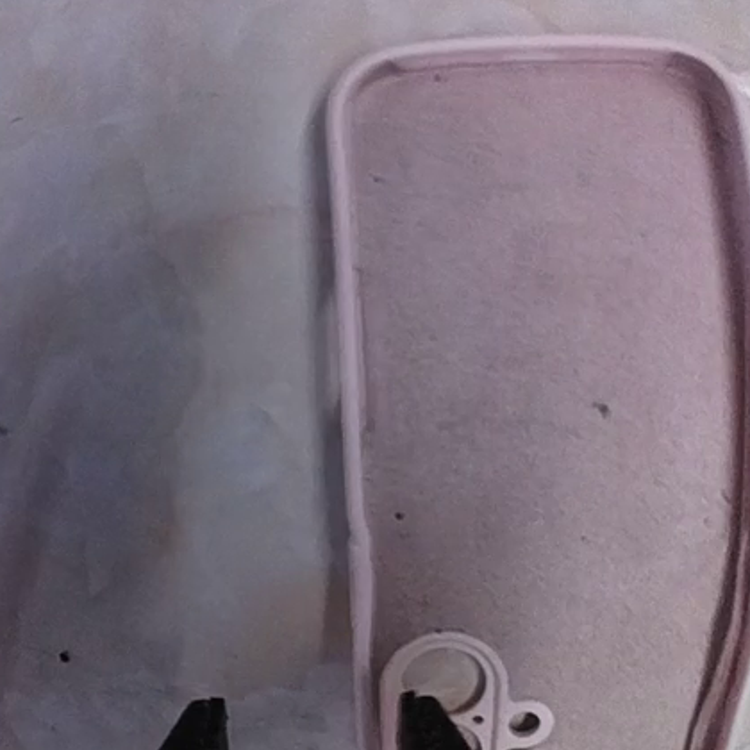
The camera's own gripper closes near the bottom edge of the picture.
Query: Along the gripper's pointing direction, would the pink phone case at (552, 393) lie beyond a 0.7 in advance?
Result: Yes
Query: Is the pink phone case positioned to the left or right of the gripper in this frame? Tell me briefly.
Result: Right, as far as I can tell.
